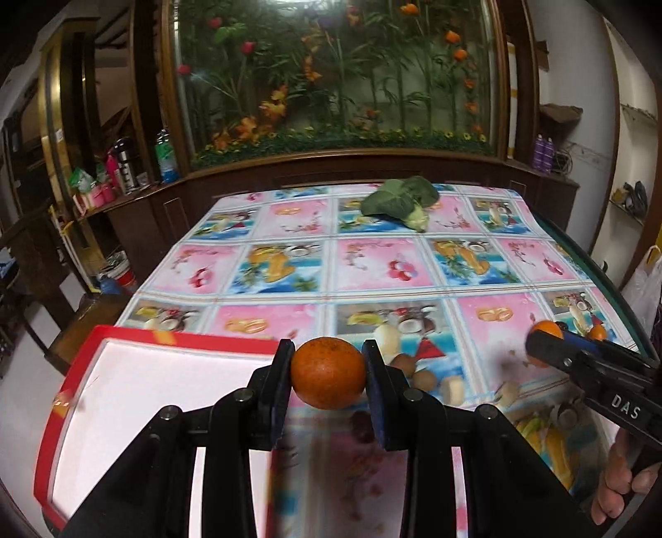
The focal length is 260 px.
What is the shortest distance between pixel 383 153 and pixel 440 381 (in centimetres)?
113.6

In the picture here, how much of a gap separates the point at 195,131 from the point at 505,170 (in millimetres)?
1705

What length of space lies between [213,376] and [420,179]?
416mm

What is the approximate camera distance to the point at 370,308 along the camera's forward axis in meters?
0.275

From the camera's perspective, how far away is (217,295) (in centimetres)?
31.3

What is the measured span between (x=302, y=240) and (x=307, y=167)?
875 millimetres

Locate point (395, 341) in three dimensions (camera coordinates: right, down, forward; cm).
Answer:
(6.5, 5.9, 23.7)

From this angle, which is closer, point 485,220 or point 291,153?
point 485,220

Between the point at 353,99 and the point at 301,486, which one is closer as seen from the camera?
the point at 301,486

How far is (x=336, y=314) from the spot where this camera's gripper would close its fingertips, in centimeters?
14.3

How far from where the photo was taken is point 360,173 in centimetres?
115.2

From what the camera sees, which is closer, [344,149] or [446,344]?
[446,344]

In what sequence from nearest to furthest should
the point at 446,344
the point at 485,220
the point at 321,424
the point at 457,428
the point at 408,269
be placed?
the point at 457,428
the point at 321,424
the point at 446,344
the point at 408,269
the point at 485,220

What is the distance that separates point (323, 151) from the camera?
1.131 m

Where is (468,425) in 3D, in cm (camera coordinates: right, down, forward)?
(4.4, 4.6, 6.2)

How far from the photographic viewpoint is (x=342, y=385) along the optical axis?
96 mm

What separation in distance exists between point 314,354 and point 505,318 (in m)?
0.249

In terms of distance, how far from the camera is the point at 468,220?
43.4 centimetres

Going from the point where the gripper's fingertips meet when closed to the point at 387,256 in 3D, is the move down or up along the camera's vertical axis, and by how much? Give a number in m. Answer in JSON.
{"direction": "up", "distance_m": 0.068}

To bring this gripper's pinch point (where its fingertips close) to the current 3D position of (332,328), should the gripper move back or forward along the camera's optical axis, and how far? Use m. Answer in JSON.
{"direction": "forward", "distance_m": 0.128}

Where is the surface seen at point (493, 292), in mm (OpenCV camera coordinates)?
(208, 15, 275)

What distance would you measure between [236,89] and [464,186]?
117.6cm

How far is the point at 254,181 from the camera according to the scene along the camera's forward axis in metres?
1.184

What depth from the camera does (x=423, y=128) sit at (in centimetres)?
109.3

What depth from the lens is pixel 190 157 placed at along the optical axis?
1.153 metres

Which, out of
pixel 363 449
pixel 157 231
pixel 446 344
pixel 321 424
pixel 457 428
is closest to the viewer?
pixel 457 428

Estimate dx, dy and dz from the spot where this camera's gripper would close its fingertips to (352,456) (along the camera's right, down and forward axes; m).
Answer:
(0.018, 0.094, 0.025)
